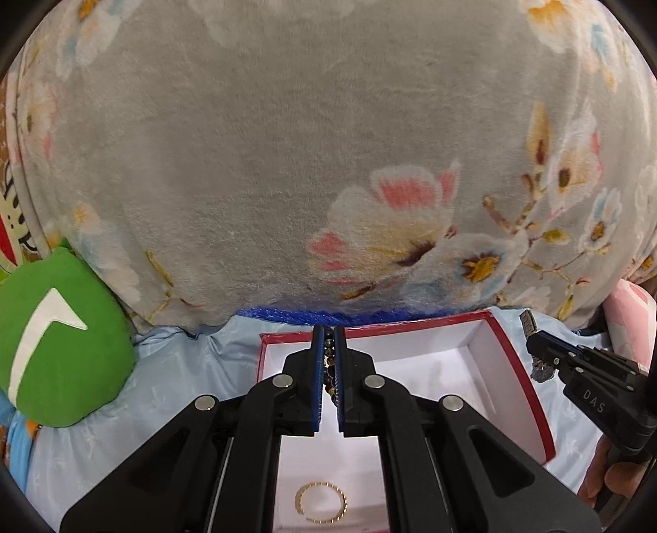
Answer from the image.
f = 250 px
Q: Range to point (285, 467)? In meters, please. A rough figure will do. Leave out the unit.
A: 0.23
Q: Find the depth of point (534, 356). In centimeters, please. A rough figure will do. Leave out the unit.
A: 15
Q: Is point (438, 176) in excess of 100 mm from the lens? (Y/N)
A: Y.
